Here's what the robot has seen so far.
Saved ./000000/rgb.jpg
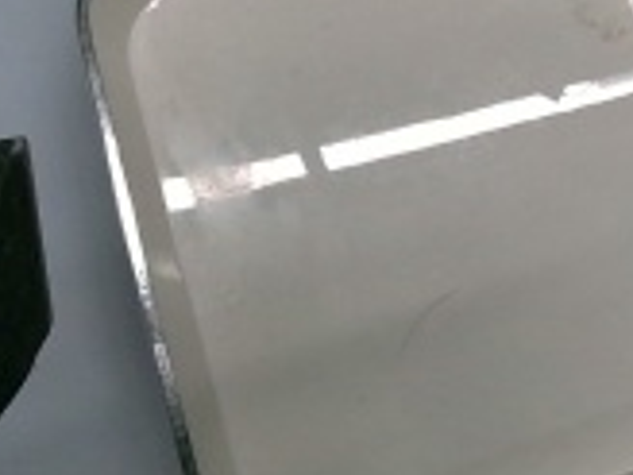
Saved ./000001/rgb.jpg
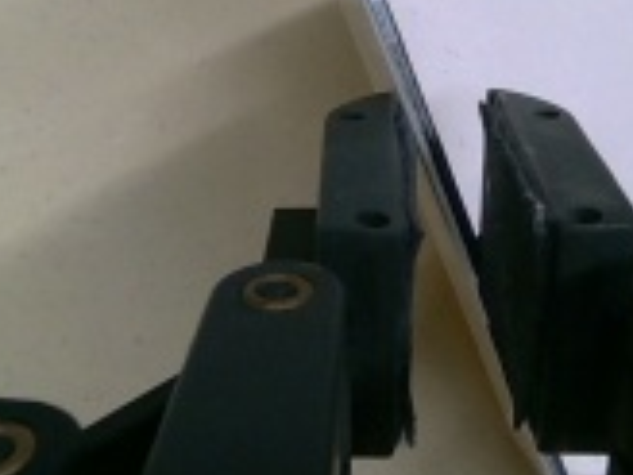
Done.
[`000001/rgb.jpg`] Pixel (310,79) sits fifteen centimetres from the camera.
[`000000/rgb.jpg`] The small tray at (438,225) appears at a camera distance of eighteen centimetres.
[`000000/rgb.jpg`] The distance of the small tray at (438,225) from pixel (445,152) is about two centimetres.
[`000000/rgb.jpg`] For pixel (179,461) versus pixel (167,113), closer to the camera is pixel (179,461).
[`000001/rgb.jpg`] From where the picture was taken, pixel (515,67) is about thirteen centimetres away.
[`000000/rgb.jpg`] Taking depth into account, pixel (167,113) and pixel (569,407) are eleven centimetres apart.
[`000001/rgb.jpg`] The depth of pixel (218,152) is fourteen centimetres.
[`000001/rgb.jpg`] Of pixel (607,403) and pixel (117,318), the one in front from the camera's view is pixel (607,403).
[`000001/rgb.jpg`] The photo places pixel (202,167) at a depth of fourteen centimetres.
